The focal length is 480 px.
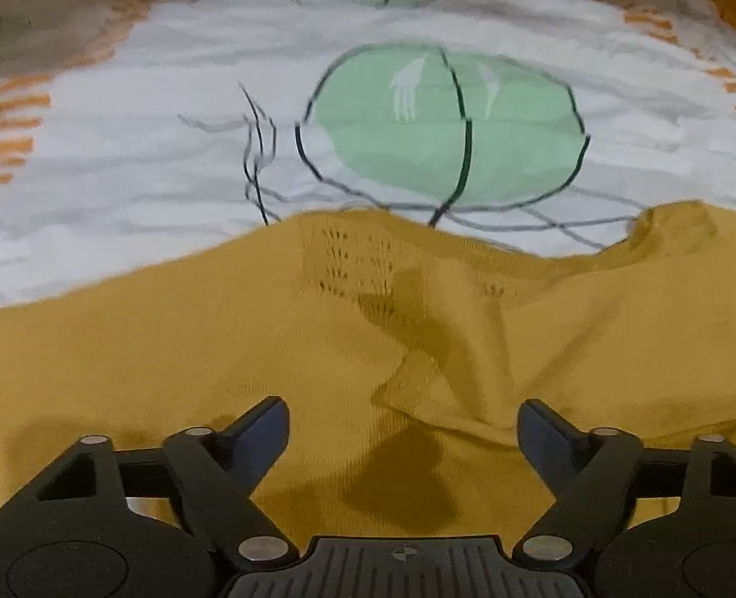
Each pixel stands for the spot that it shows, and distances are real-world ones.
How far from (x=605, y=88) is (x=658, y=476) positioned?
0.416 m

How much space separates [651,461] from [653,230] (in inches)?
8.88

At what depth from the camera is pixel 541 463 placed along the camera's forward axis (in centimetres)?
11.3

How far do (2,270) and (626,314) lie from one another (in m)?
0.371

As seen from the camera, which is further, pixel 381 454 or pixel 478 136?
pixel 478 136

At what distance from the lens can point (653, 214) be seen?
0.269 metres

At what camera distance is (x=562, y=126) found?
0.341 m

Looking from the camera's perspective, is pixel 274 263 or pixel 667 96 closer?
pixel 274 263

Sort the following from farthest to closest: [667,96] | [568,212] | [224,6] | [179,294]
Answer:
[224,6] → [667,96] → [568,212] → [179,294]

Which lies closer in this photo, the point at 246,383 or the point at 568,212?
the point at 246,383

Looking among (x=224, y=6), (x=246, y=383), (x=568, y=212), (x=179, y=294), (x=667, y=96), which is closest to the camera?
(x=246, y=383)

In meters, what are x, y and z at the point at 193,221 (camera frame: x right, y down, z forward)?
(-0.109, -0.047, 0.283)

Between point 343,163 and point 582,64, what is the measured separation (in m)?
0.302

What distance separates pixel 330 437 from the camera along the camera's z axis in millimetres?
183

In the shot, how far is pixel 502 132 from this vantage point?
0.338 metres

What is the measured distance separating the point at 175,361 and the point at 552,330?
0.174 metres

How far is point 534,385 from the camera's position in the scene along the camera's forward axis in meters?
0.194

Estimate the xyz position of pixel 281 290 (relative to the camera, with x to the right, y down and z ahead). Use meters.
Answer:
(-0.043, -0.004, 0.235)

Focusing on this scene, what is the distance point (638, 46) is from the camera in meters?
0.461

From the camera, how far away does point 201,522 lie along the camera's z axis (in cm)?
6.7

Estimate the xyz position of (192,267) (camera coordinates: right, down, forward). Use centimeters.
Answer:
(-9.5, -1.7, 24.8)

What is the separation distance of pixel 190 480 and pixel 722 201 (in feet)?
1.282

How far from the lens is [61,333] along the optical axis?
215 millimetres
